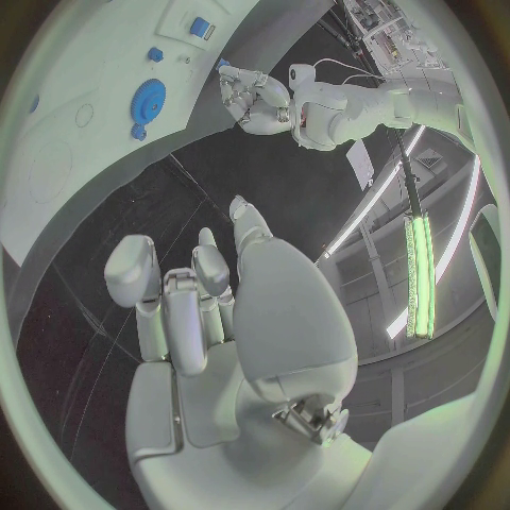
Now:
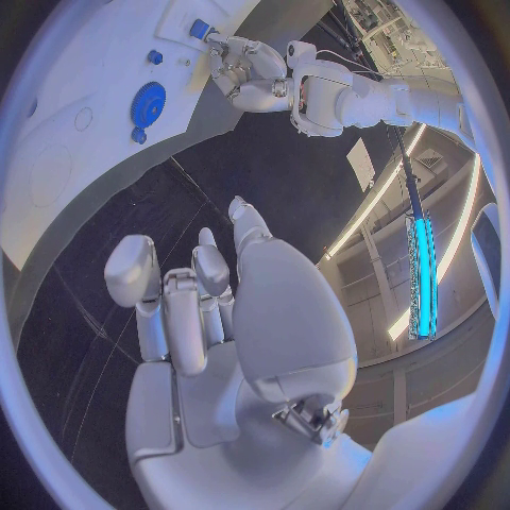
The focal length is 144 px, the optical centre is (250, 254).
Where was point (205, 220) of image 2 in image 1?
[204, 218]
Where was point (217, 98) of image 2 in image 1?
[216, 95]
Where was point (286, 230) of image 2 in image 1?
[285, 228]
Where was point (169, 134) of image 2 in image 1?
[169, 131]
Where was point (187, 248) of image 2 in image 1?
[186, 245]
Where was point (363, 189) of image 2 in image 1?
[362, 188]
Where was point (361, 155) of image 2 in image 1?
[361, 154]
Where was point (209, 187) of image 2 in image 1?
[208, 184]
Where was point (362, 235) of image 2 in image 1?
[361, 234]
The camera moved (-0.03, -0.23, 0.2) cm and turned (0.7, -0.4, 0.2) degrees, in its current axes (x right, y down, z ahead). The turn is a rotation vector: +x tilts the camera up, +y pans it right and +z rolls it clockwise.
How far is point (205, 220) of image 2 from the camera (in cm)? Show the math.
Match in image 1: (204, 218)
Lens distortion: too large to triangulate
Depth by eye: about 87.8 cm
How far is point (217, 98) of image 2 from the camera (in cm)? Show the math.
Match in image 1: (216, 95)
Lens distortion: too large to triangulate
Depth by eye: about 29.4 cm
